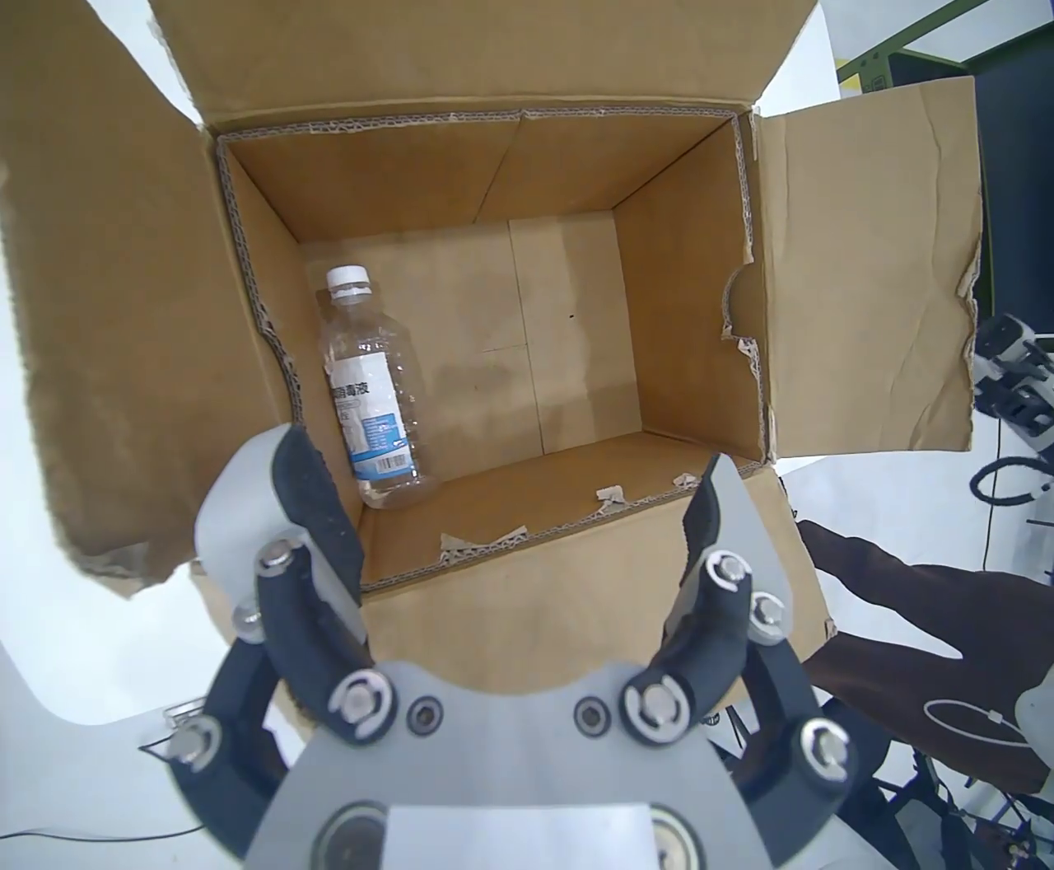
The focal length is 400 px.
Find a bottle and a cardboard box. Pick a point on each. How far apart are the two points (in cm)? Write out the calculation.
Bottle: at (371, 363), depth ≈ 28.5 cm
Cardboard box: at (627, 282), depth ≈ 38.3 cm
Difference across the image ≈ 23.8 cm
Depth difference = 38.3 - 28.5 = 9.8 cm
Total distance = sqrt(difference across the image^2 + depth difference^2) = sqrt(23.8^2 + 9.8^2) = 25.7 cm
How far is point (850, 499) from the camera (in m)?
1.443
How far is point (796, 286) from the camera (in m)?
0.249
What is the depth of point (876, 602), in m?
0.955
